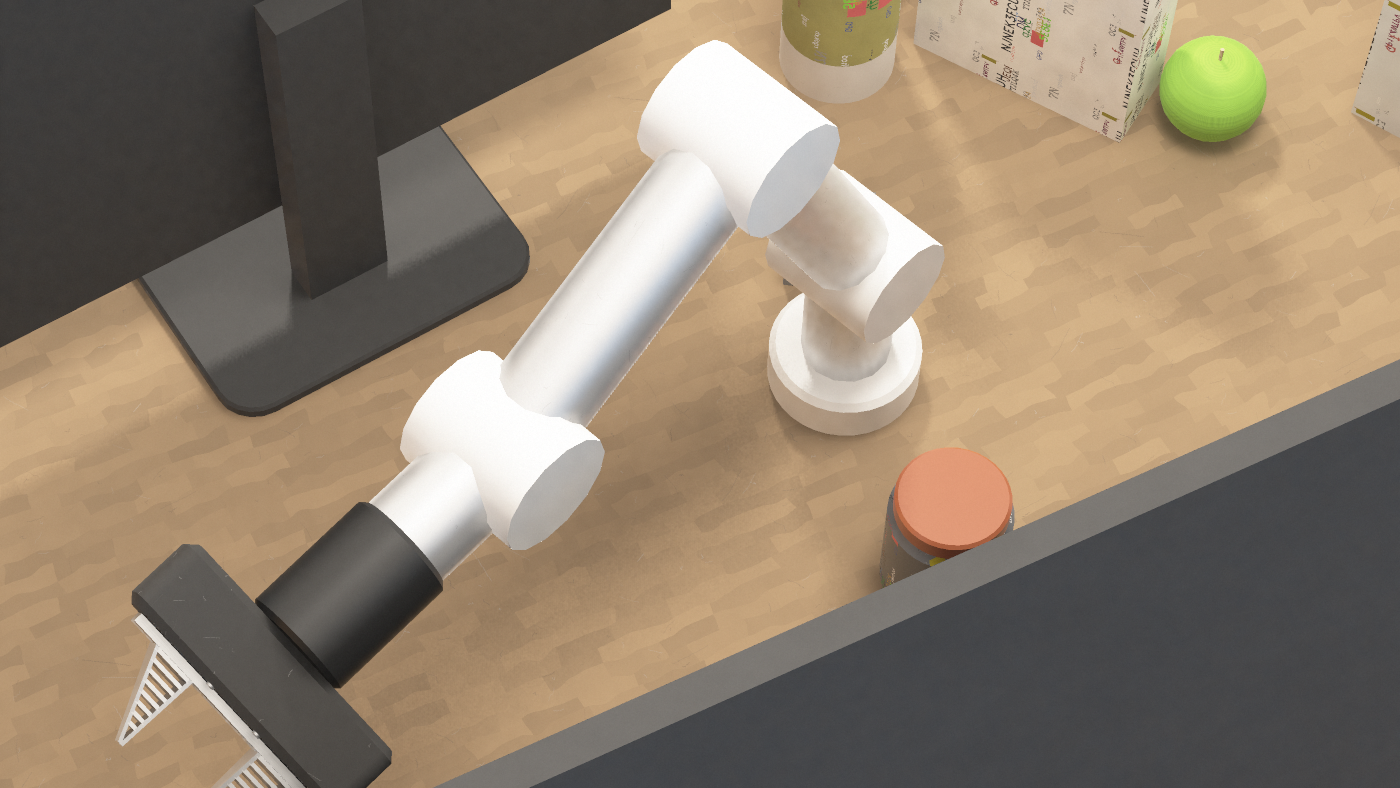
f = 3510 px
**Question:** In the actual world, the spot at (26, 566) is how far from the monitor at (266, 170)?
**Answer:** Around 0.9 feet, point to point.

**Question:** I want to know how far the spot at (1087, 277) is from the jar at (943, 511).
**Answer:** I'd say 0.9 feet.

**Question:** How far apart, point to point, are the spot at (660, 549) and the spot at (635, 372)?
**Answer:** They're about 0.4 feet apart.

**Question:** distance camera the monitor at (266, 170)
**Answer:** Depth: 6.9 feet.

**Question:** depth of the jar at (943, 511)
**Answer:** The jar at (943, 511) sits about 6.6 feet away.

